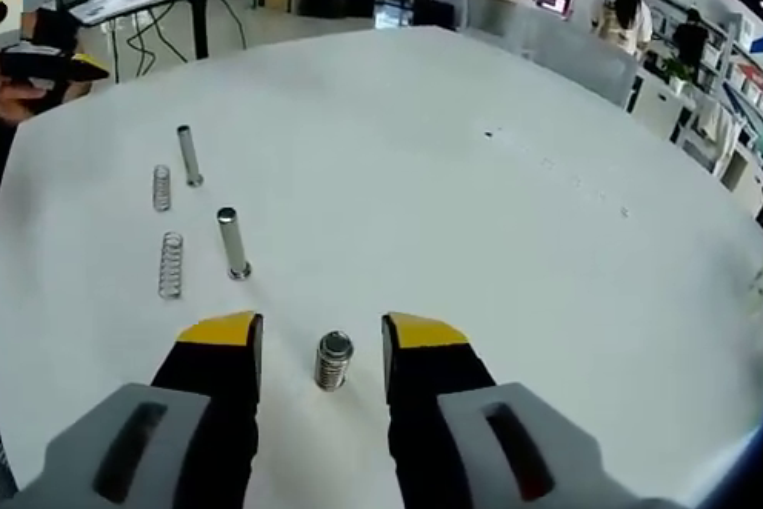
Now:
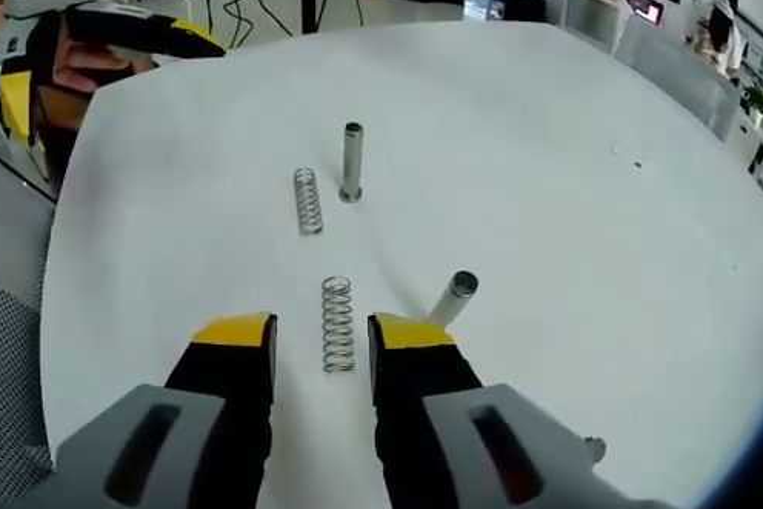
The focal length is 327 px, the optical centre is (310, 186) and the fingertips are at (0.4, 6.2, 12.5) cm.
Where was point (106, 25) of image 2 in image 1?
[28, 63]
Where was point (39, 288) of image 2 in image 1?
out of view
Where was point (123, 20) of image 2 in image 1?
[40, 58]
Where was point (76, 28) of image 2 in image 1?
[5, 67]
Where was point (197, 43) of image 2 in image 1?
[99, 76]
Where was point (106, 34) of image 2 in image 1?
[28, 70]
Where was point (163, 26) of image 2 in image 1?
[70, 61]
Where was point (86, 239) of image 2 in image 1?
[20, 249]
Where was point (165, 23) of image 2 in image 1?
[71, 59]
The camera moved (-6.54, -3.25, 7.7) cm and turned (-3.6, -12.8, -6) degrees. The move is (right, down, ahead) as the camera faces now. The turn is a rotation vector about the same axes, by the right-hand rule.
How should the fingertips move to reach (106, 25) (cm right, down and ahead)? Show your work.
Same point in image 1: (28, 63)
Lens distortion: too large to triangulate
Depth by eye ≈ 19.0 cm
Right of the camera ≈ -15.4 cm
Down from the camera ≈ -12.2 cm
From the fingertips = (right, down, depth) - fingertips = (-15.4, -12.2, 19.0) - (0.4, 6.2, 12.5) = (-15.8, -18.4, 6.5) cm
Is that point where the fingertips would close? no
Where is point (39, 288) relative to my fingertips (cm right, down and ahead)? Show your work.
Same point in image 1: out of view, so can't triangulate
Depth by eye ≈ 18.6 cm
Right of the camera ≈ -22.0 cm
Down from the camera ≈ 8.3 cm
From the fingertips = (right, down, depth) - fingertips = (-22.0, 8.3, 18.6) - (0.4, 6.2, 12.5) = (-22.4, 2.1, 6.1) cm
Is that point where the fingertips would close? no
